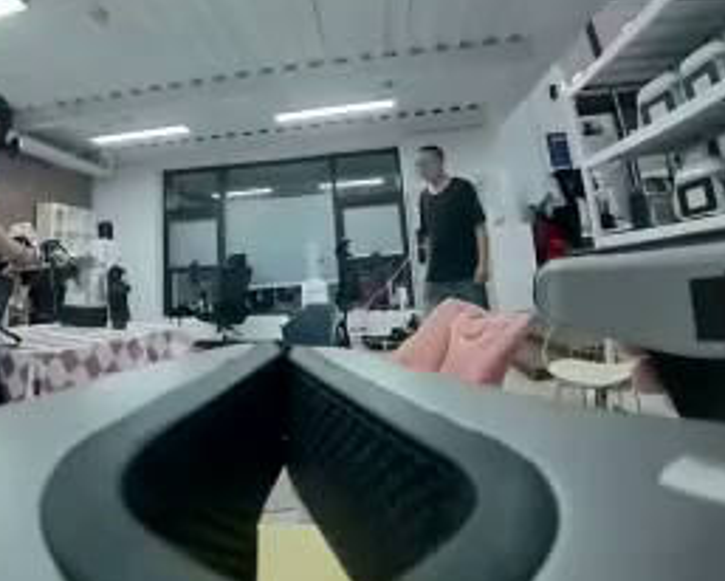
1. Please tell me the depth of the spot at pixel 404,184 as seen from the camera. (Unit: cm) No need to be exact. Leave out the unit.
509
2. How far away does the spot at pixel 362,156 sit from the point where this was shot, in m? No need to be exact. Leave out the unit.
5.03
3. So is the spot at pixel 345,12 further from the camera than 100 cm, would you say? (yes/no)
Yes.
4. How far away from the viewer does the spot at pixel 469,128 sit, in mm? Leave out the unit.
5109
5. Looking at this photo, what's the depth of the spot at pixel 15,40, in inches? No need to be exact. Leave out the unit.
86
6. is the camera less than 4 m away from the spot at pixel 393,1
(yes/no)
Yes.
